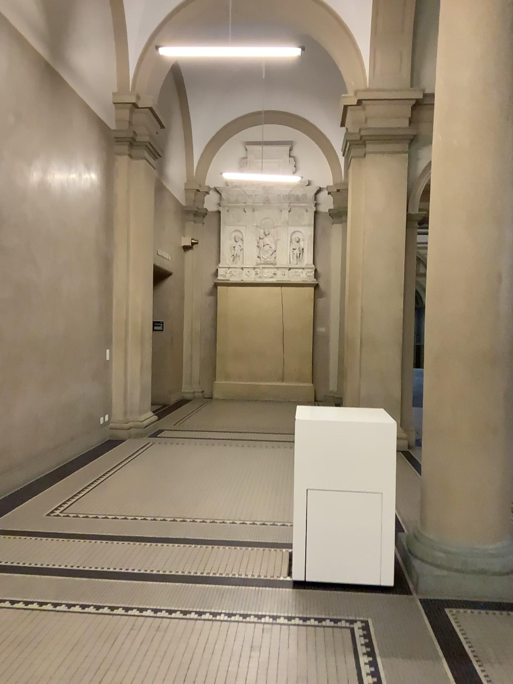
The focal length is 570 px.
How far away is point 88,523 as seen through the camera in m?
4.32

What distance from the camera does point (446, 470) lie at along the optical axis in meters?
3.46

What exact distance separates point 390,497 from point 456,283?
1335 millimetres

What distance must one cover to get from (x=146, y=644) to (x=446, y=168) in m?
3.08

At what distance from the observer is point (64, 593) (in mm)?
3219

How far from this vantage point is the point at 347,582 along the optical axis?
133 inches

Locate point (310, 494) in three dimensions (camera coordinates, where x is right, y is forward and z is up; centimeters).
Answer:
(31, 340, -92)

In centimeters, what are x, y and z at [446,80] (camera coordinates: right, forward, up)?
(115, 346, 158)

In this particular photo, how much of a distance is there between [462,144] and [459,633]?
8.86 ft

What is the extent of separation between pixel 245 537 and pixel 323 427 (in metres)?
1.28

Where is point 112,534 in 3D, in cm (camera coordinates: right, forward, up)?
(-106, 413, -141)

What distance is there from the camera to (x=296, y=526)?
341 cm

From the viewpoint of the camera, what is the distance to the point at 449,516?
3.47 meters

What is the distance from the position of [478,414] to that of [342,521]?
1027 millimetres

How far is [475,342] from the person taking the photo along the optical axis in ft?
11.0

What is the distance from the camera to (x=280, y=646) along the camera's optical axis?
8.96ft

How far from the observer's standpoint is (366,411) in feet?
11.7
